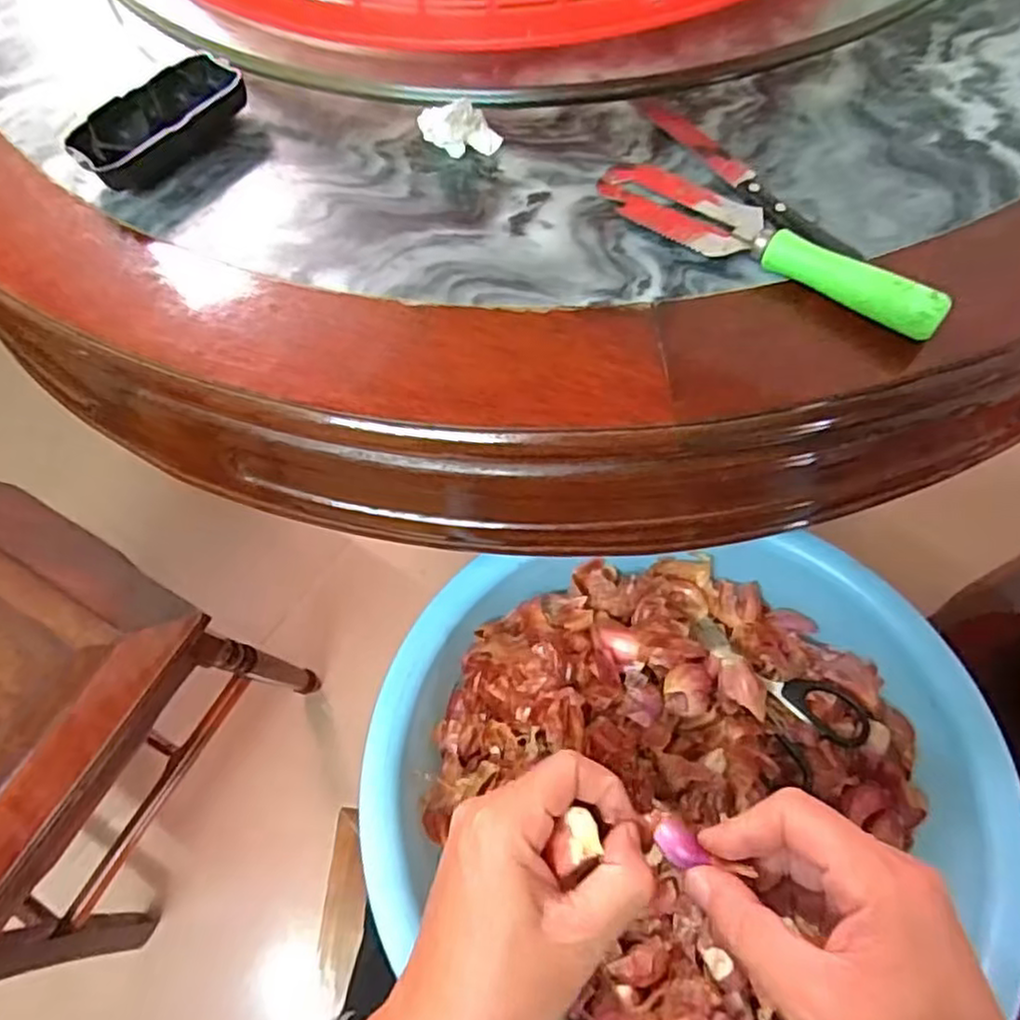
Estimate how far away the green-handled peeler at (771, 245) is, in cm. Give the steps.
Opposite edges: (602, 178), (945, 321)
Physical size ~ 19.7 cm
Apparent size = sqrt((945 - 602)**2 + (321 - 178)**2) = 372 px
Focal length ~ 690 px
Distance from the camera = focal length * physical size / apparent size = 690 * 19.7 / 372 = 36.5 cm
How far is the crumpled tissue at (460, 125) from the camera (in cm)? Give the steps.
Opposite edges: (422, 137), (502, 137)
Physical size ~ 4.8 cm
Apparent size = 502 - 422 = 80 px
Distance from the camera = focal length * physical size / apparent size = 690 * 4.8 / 80 = 41.4 cm
